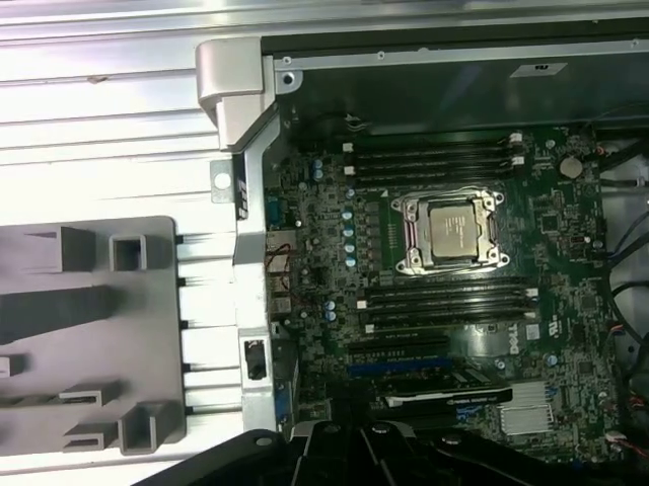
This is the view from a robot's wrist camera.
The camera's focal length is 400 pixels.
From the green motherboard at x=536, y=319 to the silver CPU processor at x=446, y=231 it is 11.5 cm.
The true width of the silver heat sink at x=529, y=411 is 4.4 cm.
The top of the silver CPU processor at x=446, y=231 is 1.7 cm above the table.
